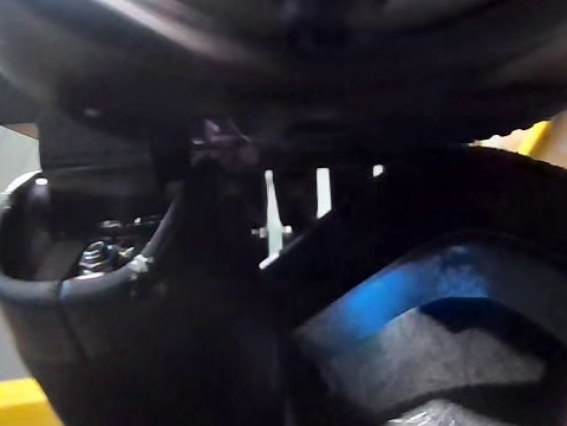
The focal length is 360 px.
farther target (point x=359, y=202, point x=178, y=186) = Point x=359, y=202.
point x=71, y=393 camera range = 5.2 cm.
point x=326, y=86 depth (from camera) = 5.4 cm.
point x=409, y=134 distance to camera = 6.2 cm.
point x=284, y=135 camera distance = 6.3 cm.
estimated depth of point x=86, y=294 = 4.9 cm.
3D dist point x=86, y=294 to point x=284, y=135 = 3.9 cm.
